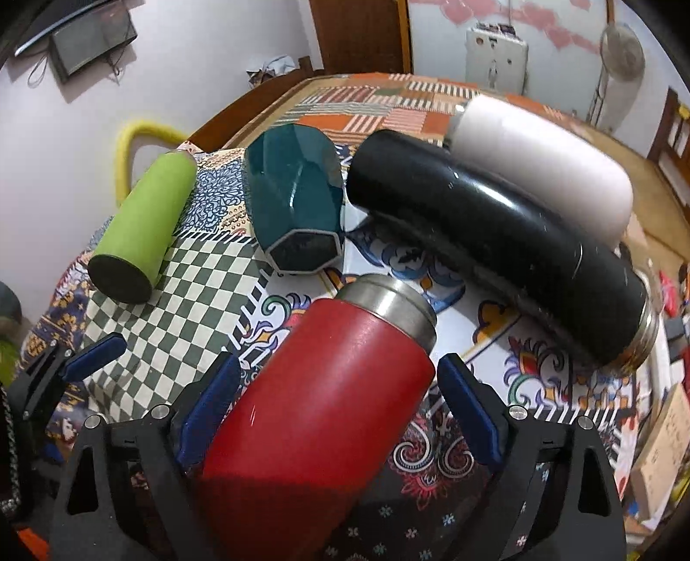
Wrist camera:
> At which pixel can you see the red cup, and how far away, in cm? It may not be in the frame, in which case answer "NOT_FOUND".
column 327, row 410, 7.8cm
